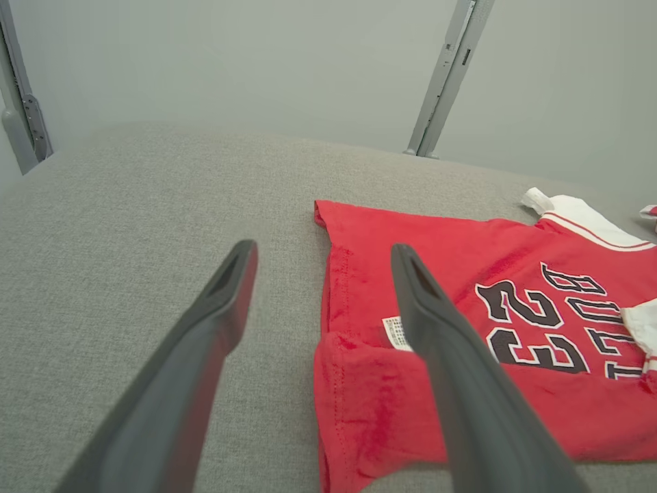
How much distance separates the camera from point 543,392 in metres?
0.233

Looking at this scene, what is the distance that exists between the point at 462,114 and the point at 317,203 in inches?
27.92

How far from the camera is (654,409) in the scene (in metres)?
0.244

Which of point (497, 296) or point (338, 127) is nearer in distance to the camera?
point (497, 296)

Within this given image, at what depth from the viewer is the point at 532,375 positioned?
239 millimetres

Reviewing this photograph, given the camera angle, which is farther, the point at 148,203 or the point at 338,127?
the point at 338,127

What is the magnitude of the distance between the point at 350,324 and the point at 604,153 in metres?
1.076

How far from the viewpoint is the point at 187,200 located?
32.4 centimetres

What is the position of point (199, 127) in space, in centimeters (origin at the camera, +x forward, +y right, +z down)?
(47.9, -19.1, -17.8)

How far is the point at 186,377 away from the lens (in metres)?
0.064

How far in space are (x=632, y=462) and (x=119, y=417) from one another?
330 millimetres

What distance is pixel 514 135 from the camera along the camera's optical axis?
89.8 centimetres

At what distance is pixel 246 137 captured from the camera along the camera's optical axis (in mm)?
470

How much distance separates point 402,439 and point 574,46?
3.199ft

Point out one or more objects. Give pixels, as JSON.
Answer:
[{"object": "garment", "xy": [464, 302]}]

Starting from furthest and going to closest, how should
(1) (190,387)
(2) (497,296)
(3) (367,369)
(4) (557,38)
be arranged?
(4) (557,38), (2) (497,296), (3) (367,369), (1) (190,387)

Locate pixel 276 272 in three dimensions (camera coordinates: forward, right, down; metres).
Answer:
(0.274, -0.043, 0.021)

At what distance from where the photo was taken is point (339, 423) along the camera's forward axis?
0.623 feet
